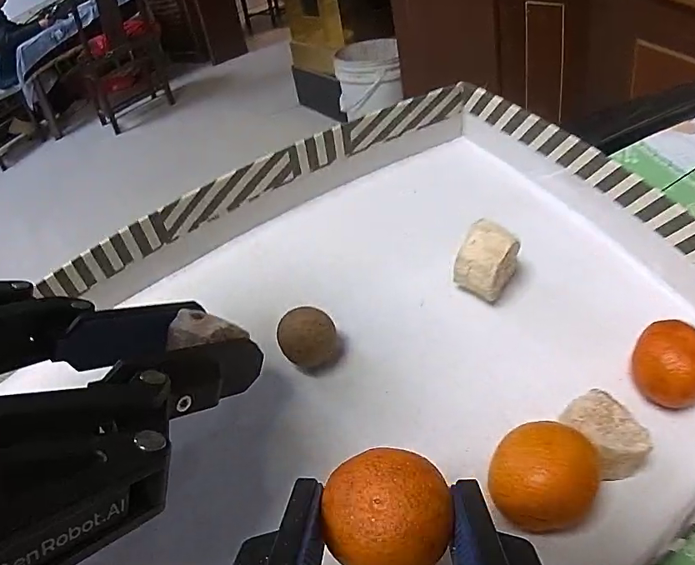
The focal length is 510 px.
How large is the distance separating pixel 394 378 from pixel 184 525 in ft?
0.304

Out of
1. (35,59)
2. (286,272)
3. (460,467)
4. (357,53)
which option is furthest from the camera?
(35,59)

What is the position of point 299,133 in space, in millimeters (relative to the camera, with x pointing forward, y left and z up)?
(2123, 207, 638)

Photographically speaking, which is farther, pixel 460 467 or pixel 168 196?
pixel 168 196

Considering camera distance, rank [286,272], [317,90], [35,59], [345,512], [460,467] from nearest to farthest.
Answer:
1. [345,512]
2. [460,467]
3. [286,272]
4. [317,90]
5. [35,59]

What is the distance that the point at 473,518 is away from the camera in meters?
0.091

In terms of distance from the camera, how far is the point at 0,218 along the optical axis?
2314mm

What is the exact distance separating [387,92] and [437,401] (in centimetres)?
170.2

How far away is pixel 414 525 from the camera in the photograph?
95 mm

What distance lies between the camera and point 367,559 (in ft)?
0.310

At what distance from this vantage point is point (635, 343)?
180 millimetres

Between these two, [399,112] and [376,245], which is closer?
[376,245]

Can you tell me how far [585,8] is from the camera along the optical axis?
3.571ft

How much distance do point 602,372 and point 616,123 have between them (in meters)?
0.225

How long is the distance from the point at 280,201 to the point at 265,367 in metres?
0.092

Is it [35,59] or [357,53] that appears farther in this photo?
[35,59]

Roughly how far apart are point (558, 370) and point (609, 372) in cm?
2.1

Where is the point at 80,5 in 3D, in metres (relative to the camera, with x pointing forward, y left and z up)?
(2.552, 1.666, 1.791)

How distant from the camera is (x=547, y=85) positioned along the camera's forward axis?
127.8 cm

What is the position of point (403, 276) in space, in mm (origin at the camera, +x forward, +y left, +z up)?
(220, -24, 3)

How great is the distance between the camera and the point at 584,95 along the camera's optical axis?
4.133 ft

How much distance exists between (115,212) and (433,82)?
1.336 metres

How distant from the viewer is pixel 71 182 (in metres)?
2.367
